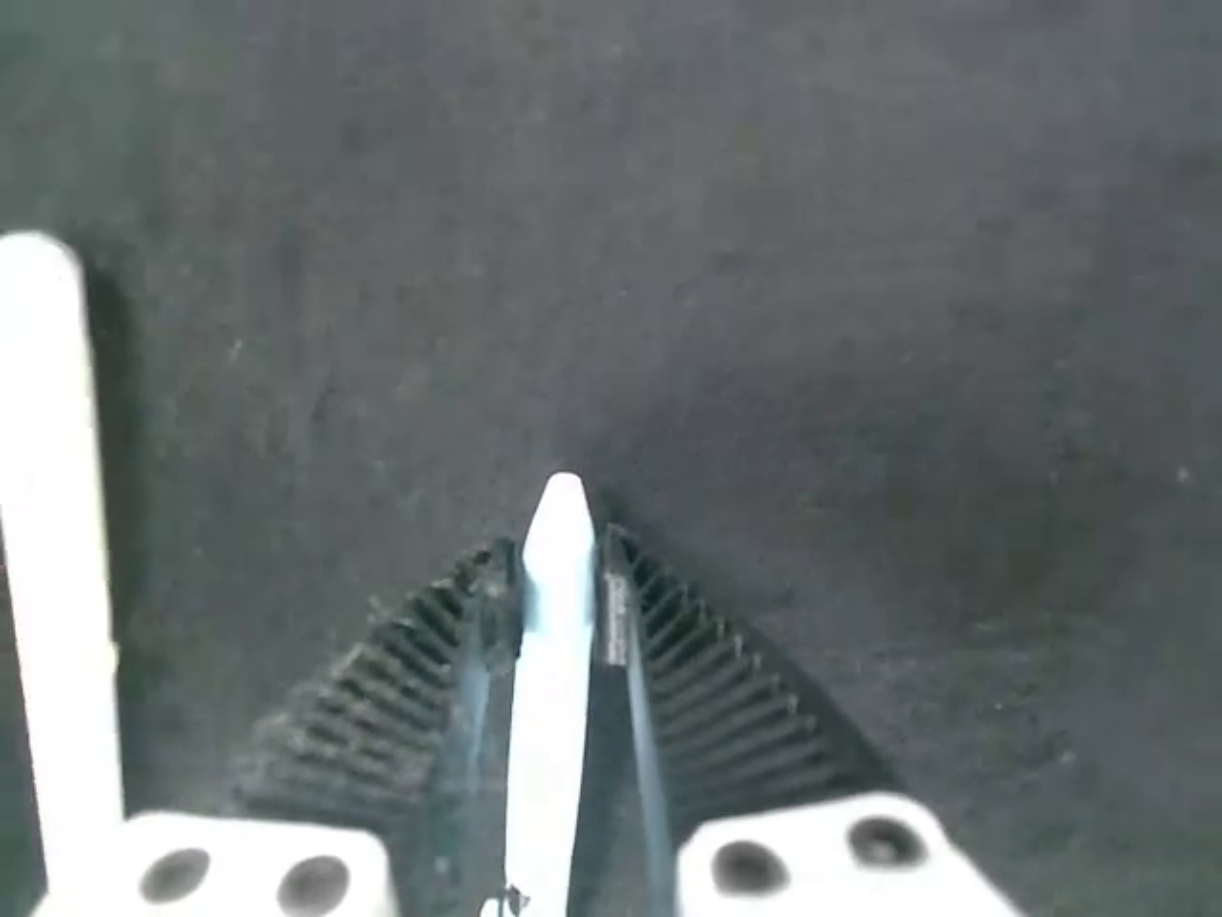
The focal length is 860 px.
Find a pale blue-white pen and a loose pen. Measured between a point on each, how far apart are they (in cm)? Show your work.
Pale blue-white pen: at (550, 671), depth ≈ 13.4 cm
Loose pen: at (48, 554), depth ≈ 13.7 cm
Difference in the image plane ≈ 8.2 cm
Depth difference = 13.7 − 13.4 = 0.3 cm
Straight-line distance = √(difference in the image plane² + depth difference²) = √(8.2² + 0.3²) = 8.2 cm
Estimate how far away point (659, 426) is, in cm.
13.2
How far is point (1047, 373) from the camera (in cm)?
13.0
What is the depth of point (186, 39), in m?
0.12
